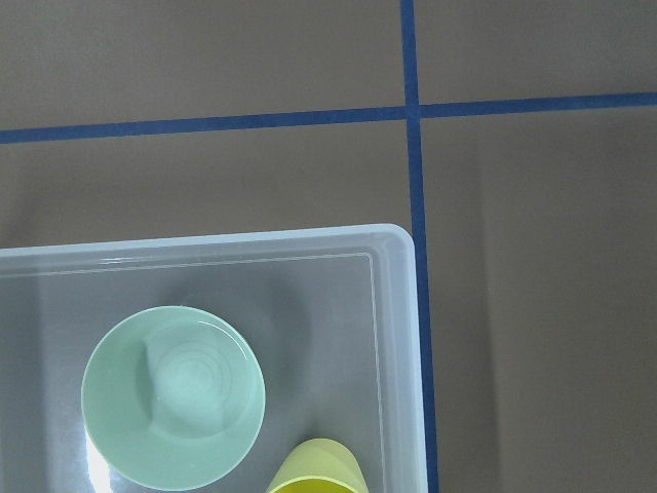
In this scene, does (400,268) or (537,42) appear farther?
(537,42)

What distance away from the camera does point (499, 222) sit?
13.76 inches

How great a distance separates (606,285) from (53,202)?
41.2 centimetres

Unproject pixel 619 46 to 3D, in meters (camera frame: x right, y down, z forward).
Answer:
(0.213, -0.148, 0.348)

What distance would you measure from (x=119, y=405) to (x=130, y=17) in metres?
0.28

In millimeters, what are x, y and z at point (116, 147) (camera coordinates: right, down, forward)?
(-158, -76, 355)

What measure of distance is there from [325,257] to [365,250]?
3.0cm

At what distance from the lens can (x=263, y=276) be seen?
0.35 metres

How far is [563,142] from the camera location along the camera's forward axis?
1.144 ft

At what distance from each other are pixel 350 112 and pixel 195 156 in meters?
0.12

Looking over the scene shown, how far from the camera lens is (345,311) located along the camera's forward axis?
350 millimetres

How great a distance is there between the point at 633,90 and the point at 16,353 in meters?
0.49

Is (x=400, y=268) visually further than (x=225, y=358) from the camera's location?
No

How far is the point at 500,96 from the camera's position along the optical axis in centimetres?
35.0

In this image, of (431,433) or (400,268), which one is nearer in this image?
(400,268)

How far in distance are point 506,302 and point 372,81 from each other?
0.19 m

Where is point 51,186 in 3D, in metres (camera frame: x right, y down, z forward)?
(-0.207, -0.047, 0.356)

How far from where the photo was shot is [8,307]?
0.35 metres

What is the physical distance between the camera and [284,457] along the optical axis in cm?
35.1

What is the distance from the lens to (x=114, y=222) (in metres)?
0.35

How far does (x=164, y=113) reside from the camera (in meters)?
0.35
